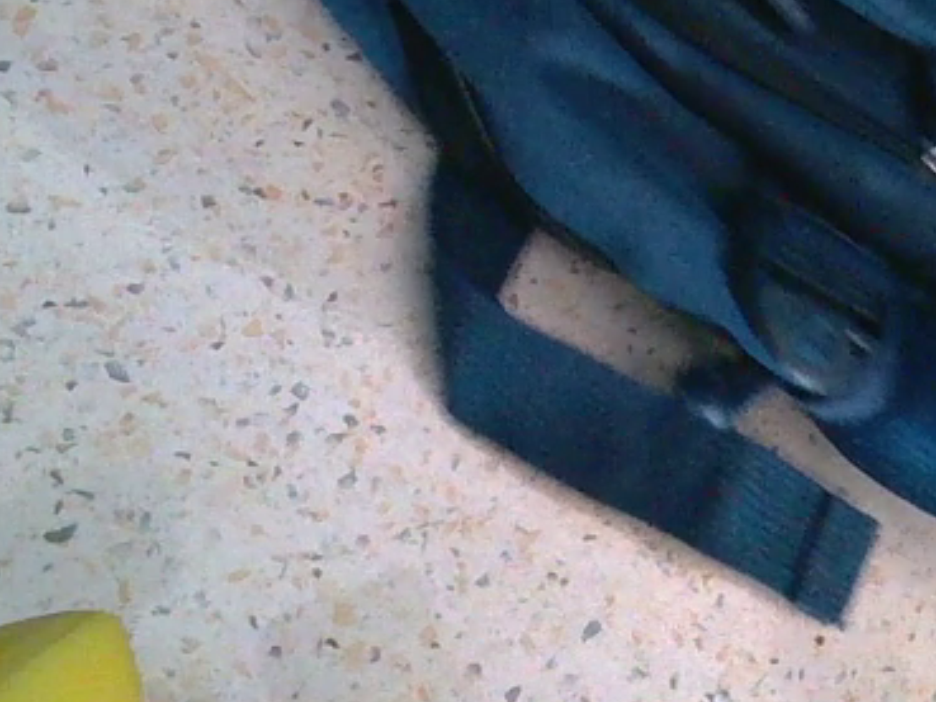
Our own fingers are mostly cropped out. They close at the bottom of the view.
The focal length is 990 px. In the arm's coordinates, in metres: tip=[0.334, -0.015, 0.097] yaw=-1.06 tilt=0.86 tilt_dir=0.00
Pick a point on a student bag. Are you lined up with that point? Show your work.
Student bag: at (886, 216)
Where the gripper would land if lowered vertically: (370, 624)
Offset right in the image ≈ 0.089 m
Offset up in the image ≈ 0.077 m
Image right, in the arm's axes = (cos(yaw), sin(yaw)) = (cos(-1.06), sin(-1.06)) = (0.489, -0.872)
Image up, in the arm's axes = (-sin(yaw), cos(yaw)) = (0.872, 0.489)
Move = offset right · image right + offset up · image up = 0.089 · (0.489, -0.872) + 0.077 · (0.872, 0.489) = (0.111, -0.040) m
Target = tip + move = (0.334, -0.015) + (0.111, -0.040) = (0.445, -0.055) m
Length of the move = √(0.111² + (-0.040)²) = 0.118 m
Lined up (within 0.02 m)? 0.118 ≥ 0.02, so no
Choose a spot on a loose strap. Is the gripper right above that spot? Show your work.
Loose strap: at (630, 442)
Where the gripper would land if lowered vertically: (370, 624)
Offset right in the image ≈ 0.047 m
Offset up in the image ≈ 0.033 m
Image right, in the arm's axes = (cos(yaw), sin(yaw)) = (cos(-1.06), sin(-1.06)) = (0.489, -0.872)
Image up, in the arm's axes = (-sin(yaw), cos(yaw)) = (0.872, 0.489)
Move = offset right · image right + offset up · image up = 0.047 · (0.489, -0.872) + 0.033 · (0.872, 0.489) = (0.052, -0.025) m
Target = tip + move = (0.334, -0.015) + (0.052, -0.025) = (0.386, -0.040) m
Length of the move = √(0.052² + (-0.025)²) = 0.058 m
Lined up (within 0.02 m)? 0.058 ≥ 0.02, so no
